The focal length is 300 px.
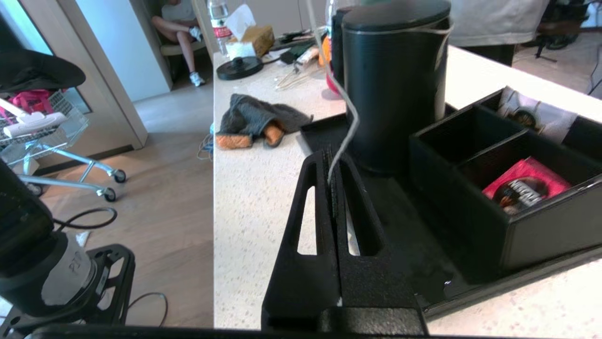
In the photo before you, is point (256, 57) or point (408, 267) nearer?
point (408, 267)

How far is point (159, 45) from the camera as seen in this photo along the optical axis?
3638mm

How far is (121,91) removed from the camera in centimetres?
237.1

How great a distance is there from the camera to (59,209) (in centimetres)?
204.2

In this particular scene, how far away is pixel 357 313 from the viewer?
6.3cm

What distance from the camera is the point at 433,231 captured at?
12.56 inches

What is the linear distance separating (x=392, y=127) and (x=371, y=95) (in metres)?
0.048

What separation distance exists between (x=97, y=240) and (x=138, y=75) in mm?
2351

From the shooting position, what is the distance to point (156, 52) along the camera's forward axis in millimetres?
3503

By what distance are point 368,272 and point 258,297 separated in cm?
25.7

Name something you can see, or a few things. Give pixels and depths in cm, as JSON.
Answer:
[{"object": "black tray", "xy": [325, 132], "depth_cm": 53.1}, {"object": "kettle", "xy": [392, 80], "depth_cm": 33.5}]

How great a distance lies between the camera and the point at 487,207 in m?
0.246

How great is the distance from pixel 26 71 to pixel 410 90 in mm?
1866

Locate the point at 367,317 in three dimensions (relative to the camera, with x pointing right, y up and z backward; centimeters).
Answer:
(1.4, -3.1, -6.4)

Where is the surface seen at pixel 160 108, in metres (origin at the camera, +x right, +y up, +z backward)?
(-1.554, 0.679, -3.311)

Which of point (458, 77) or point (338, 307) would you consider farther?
point (458, 77)

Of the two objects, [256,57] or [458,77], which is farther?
[256,57]

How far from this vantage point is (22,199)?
0.328 metres
